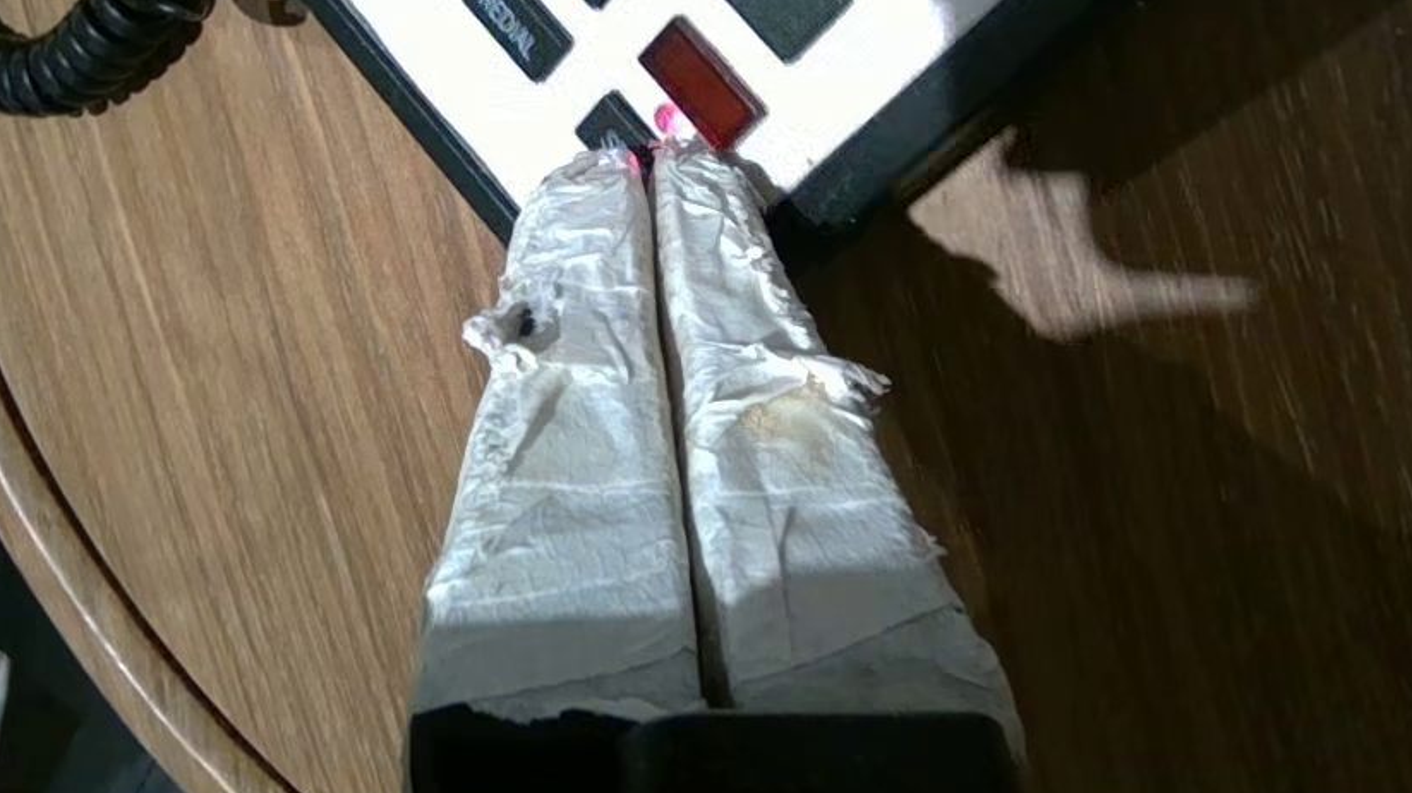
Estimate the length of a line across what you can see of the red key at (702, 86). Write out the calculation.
Actual size: about 1.5 cm
Edges: (658, 35), (744, 135)
Apparent size = sqrt((744 - 658)^2 + (135 - 35)^2) = 132 px
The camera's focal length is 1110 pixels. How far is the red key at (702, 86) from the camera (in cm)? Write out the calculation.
Distance from the camera = focal length * actual size / apparent size = 1110 * 1.5 / 132 = 12.6 cm
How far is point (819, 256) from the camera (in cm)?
12.4
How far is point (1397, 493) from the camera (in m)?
0.131
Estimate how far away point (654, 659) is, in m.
0.070
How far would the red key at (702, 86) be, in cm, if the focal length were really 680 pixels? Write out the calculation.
Distance from the camera = focal length * actual size / apparent size = 680 * 1.5 / 132 = 7.7 cm
